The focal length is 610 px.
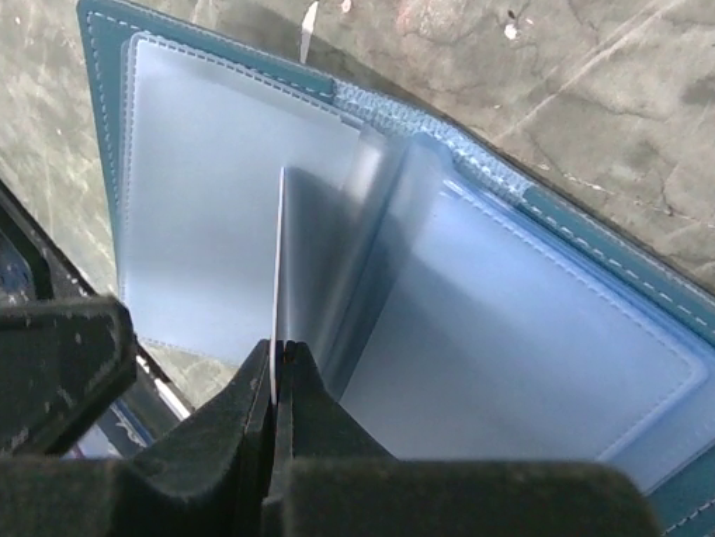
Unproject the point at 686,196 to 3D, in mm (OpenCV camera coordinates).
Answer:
(49, -11, 96)

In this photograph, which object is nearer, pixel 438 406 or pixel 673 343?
pixel 673 343

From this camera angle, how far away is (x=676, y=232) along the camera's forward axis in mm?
99

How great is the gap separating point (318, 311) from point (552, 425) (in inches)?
2.45

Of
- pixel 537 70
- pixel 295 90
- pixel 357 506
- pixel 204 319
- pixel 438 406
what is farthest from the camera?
pixel 204 319

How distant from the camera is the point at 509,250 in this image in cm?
12.1

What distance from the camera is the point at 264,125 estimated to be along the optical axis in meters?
0.131

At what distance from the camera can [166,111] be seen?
13.3 centimetres

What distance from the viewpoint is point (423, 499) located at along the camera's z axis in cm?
3.2

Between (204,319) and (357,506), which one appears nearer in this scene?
(357,506)

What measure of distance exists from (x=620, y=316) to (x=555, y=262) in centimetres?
1.4

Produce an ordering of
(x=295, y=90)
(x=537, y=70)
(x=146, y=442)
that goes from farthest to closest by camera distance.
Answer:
(x=146, y=442) → (x=295, y=90) → (x=537, y=70)

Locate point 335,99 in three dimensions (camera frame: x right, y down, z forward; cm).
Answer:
(-0.5, -3.4, 12.4)

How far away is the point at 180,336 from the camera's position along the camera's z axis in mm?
182

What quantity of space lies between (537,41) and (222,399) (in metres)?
0.078

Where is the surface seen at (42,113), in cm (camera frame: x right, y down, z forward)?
(-13.4, -6.6, 24.9)

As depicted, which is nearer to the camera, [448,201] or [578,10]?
[578,10]

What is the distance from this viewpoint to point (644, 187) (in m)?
0.100

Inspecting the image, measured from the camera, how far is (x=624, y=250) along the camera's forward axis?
0.344 feet

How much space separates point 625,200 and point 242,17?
0.096m

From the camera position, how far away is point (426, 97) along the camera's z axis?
0.119 m

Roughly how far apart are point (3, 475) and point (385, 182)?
10.9 cm

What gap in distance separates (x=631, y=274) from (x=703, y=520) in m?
0.048
